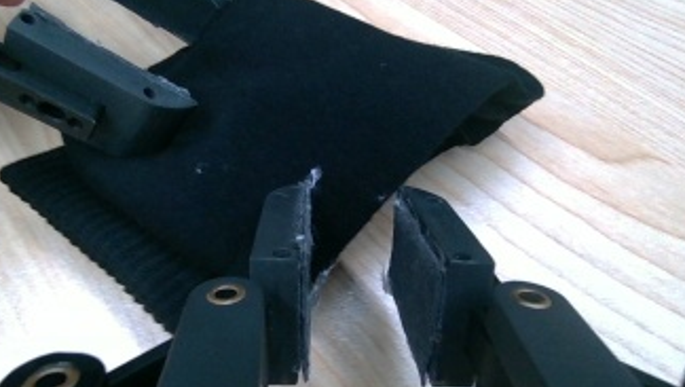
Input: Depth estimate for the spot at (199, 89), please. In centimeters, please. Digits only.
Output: 12.8
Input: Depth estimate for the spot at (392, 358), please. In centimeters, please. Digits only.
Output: 11.3
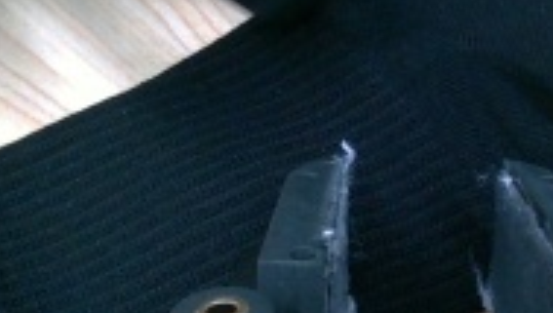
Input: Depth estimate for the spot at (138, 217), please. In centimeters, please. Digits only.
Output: 10.8
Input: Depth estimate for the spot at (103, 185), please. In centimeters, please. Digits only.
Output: 11.3
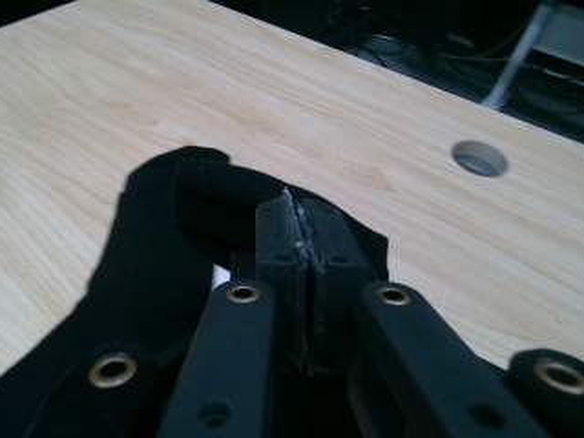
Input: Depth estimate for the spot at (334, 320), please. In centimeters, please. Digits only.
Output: 8.4
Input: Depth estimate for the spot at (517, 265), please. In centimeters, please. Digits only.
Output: 29.4
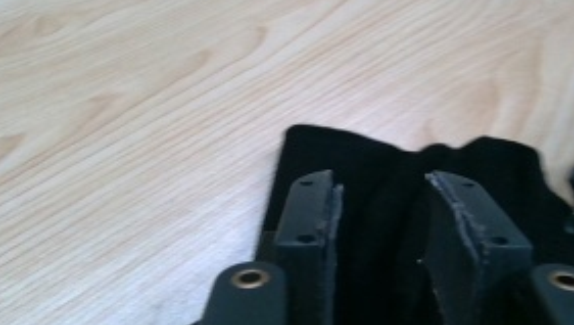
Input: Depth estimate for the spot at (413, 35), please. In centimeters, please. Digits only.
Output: 23.1
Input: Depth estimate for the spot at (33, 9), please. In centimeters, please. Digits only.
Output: 22.5
